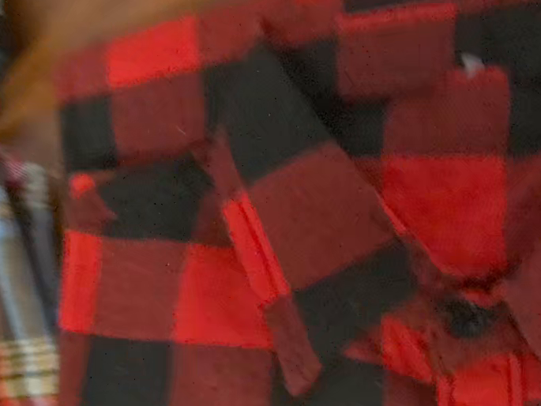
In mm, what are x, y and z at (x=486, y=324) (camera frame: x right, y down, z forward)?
(69, 37, 172)

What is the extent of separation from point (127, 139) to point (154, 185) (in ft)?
0.099

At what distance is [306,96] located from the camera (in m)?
0.213

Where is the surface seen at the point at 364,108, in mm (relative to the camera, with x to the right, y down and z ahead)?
(34, -31, 210)

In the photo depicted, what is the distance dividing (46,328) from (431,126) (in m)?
0.174

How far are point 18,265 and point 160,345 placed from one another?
0.272 feet

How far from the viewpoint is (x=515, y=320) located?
0.558 feet

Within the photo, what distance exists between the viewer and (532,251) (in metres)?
0.179

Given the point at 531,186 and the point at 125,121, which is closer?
the point at 531,186

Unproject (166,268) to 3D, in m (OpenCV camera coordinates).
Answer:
(-0.041, 0.024, 0.202)

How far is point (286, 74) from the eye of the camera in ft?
0.668

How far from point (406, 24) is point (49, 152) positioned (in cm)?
16.3

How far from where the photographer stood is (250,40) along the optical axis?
22.1 cm

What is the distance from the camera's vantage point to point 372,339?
182 mm

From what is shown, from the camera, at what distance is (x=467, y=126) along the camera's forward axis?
0.198m

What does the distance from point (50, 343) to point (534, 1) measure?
221 mm

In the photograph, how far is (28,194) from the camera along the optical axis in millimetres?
243

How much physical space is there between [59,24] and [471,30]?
18.6 centimetres

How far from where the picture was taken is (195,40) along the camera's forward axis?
0.757ft
